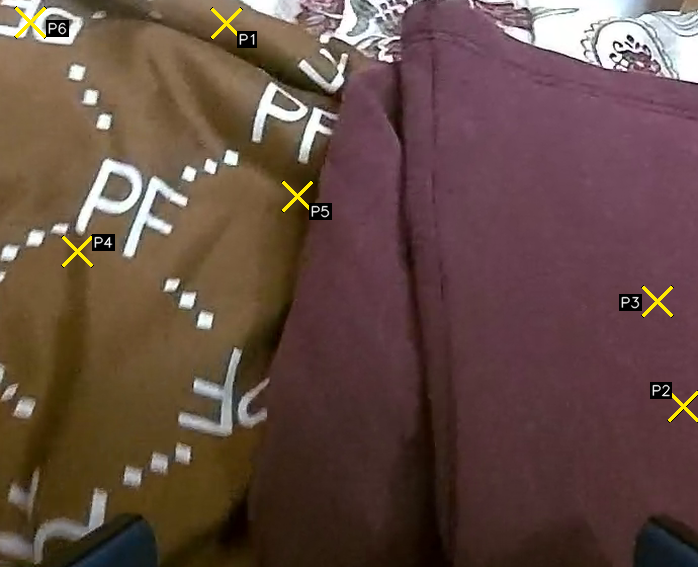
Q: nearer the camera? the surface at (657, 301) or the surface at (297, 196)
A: The surface at (657, 301).
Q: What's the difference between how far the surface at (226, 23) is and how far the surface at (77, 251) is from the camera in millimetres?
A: 36mm.
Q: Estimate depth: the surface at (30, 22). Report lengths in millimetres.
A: 223mm.
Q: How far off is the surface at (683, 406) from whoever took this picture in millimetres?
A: 179mm.
